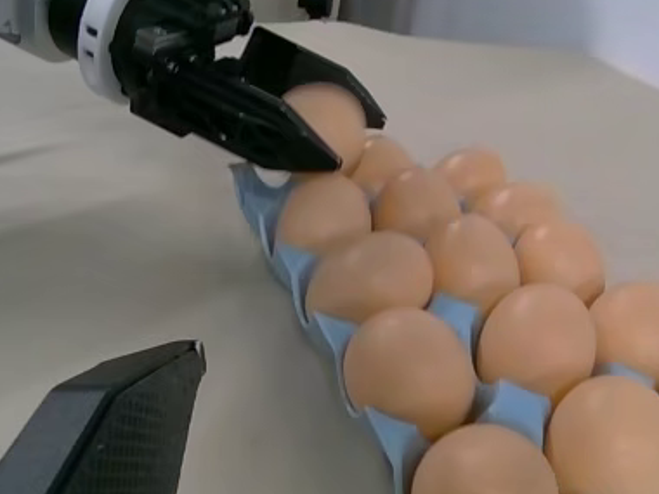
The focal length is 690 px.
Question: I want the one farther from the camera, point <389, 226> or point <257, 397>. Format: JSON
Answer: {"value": "point <389, 226>"}

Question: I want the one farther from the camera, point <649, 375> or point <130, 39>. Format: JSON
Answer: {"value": "point <130, 39>"}

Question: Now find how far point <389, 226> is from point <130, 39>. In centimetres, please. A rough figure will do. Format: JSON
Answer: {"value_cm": 12}

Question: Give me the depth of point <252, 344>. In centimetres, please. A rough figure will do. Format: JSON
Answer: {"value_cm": 27}

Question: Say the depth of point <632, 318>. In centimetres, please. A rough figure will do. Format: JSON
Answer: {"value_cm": 24}

